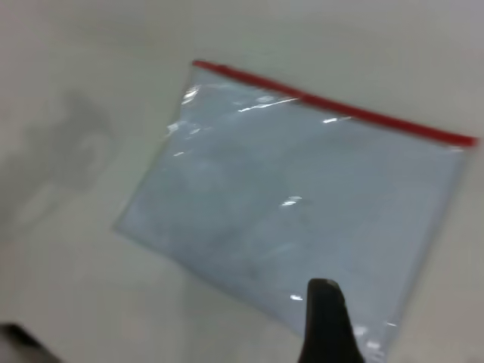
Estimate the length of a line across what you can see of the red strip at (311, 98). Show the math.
True size ~ 32.8 cm
Edge pixels: (193, 64), (475, 145)
Apparent size = sqrt((475 - 193)**2 + (145 - 64)**2) = 293 px
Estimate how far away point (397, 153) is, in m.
0.44
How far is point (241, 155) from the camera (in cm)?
49.9
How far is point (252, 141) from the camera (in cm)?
50.1
